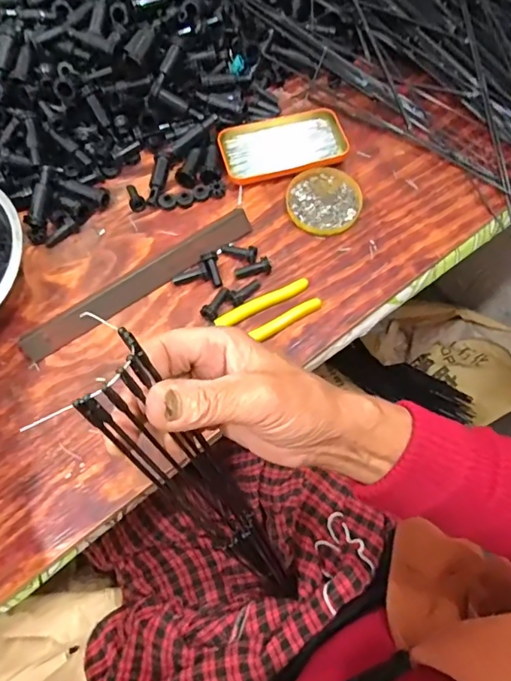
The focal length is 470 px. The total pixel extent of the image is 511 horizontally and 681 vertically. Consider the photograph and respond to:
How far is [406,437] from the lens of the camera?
29.0 cm

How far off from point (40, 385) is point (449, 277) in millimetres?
1117

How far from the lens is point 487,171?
0.544 meters

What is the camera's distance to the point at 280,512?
0.601m

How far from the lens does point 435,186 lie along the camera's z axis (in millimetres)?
548

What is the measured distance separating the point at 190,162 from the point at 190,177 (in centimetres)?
1.9

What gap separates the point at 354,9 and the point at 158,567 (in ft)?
2.360

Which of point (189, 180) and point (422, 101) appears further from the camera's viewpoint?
point (422, 101)

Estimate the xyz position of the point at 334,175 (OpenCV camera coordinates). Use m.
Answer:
(0.091, -0.192, 0.549)

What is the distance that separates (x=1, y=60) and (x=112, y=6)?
0.494 ft

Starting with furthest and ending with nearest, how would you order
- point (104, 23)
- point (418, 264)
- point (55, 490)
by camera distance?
point (104, 23), point (418, 264), point (55, 490)

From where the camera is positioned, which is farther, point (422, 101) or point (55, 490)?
point (422, 101)

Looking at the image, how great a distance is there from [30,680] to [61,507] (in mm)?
493

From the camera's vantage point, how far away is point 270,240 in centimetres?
52.2

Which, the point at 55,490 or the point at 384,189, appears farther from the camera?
the point at 384,189

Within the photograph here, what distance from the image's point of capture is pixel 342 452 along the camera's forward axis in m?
0.285

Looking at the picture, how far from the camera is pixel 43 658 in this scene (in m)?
0.716

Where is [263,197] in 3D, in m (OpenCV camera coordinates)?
(0.009, -0.164, 0.541)

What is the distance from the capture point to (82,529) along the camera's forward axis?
0.415 metres

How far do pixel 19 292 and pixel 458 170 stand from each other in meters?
0.513

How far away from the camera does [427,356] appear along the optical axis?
48.21 inches

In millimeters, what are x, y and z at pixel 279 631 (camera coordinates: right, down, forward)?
(23, 288, 467)

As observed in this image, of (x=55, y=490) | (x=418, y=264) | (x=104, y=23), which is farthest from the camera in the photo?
(x=104, y=23)
